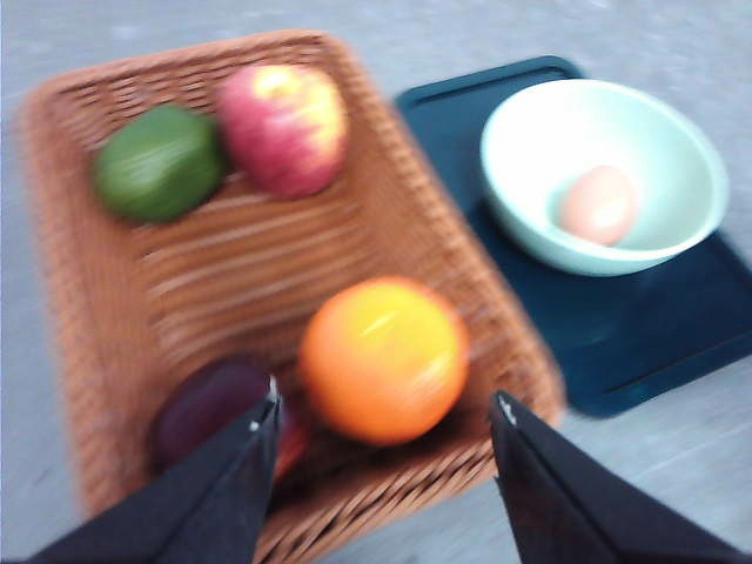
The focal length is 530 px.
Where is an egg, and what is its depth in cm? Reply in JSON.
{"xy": [599, 206], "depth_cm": 32.9}
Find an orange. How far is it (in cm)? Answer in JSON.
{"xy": [384, 346], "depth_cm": 23.2}
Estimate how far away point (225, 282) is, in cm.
31.2
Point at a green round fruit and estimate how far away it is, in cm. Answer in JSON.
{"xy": [160, 165], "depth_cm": 29.1}
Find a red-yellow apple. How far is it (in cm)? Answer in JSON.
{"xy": [283, 120], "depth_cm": 29.0}
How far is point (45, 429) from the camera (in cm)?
27.6
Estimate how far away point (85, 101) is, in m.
0.320
